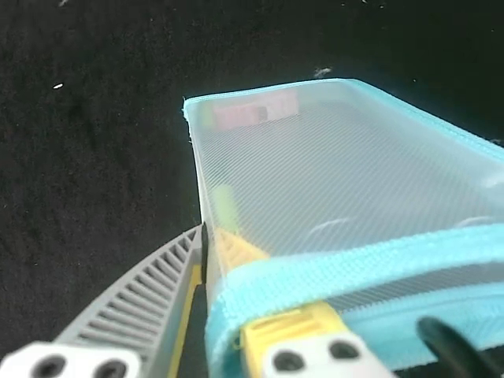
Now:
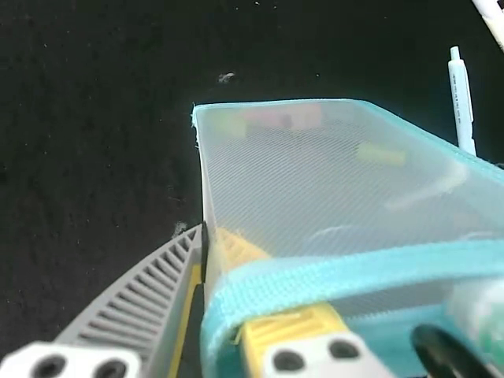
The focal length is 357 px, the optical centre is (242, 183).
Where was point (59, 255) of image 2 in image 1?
[133, 223]
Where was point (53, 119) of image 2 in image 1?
[147, 90]
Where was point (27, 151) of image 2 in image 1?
[117, 118]
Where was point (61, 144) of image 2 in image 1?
[151, 115]
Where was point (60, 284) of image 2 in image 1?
[130, 251]
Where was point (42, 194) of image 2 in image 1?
[126, 161]
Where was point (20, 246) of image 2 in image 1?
[98, 209]
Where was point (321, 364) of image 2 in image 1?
on the gripper
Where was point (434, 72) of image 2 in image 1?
out of view
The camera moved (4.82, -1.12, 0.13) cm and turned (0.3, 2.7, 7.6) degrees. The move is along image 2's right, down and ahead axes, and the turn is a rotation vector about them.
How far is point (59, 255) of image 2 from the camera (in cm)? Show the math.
Same point in image 1: (133, 223)
Lens distortion: small
With the camera's turn undone = (133, 223) rotated by (-0.3, -2.7, -7.6) degrees = (121, 241)
Parallax in x = 121 − 59 = 62 px
Pixels from centre = 121 − 242 = -121 px
Depth = (focal length × move right − pixels from centre × move ahead) ÷ parallax = (357 × 4.82 − (-121) × 0.13) ÷ 62 = (1720.74 − (-15.73)) ÷ 62 = 1736.47 ÷ 62 = 28.0 cm
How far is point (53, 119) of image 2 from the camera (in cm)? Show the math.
Same point in image 1: (147, 90)
Lens distortion: small
With the camera's turn undone = (147, 90) rotated by (-0.3, -2.7, -7.6) degrees = (117, 105)
Parallax in x = 117 − 53 = 64 px
Pixels from centre = 117 − 242 = -125 px
Depth = (focal length × move right − pixels from centre × move ahead) ÷ parallax = (357 × 4.82 − (-125) × 0.13) ÷ 64 = (1720.74 − (-16.25)) ÷ 64 = 1736.99 ÷ 64 = 27.1 cm
